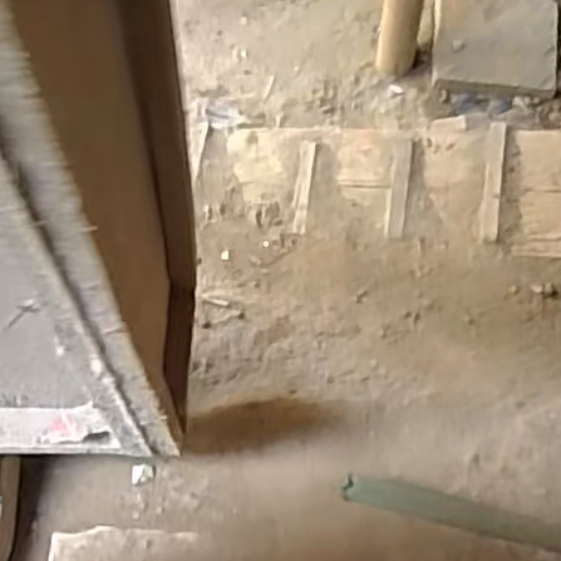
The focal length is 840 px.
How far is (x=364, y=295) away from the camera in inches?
65.85

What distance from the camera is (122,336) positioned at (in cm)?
75.4

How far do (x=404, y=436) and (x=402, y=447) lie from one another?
0.031 metres

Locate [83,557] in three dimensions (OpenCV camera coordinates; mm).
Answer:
(-309, 435, 1309)

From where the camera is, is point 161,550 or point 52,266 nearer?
point 52,266

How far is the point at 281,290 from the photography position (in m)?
1.700

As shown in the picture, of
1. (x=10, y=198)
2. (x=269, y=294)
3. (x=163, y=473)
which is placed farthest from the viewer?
(x=269, y=294)

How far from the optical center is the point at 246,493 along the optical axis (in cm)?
134.6

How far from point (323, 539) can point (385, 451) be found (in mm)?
187

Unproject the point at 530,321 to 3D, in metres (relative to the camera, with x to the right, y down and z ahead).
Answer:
(0.480, 0.080, 1.637)

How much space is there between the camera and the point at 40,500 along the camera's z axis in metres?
1.447

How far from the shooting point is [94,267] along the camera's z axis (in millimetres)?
611

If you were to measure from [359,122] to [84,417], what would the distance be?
1162 mm

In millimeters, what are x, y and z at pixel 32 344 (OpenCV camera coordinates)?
(-300, 77, 1001)

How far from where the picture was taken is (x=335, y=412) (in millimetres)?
1468

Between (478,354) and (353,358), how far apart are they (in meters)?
0.235

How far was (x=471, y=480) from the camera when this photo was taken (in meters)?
1.386

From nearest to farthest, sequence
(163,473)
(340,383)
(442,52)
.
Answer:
(163,473) < (340,383) < (442,52)

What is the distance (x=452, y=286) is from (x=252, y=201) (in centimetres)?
48.3

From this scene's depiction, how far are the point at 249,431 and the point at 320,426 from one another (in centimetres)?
12.2

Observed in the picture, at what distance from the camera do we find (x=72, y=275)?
0.627 m

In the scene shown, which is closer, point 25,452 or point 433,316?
point 25,452
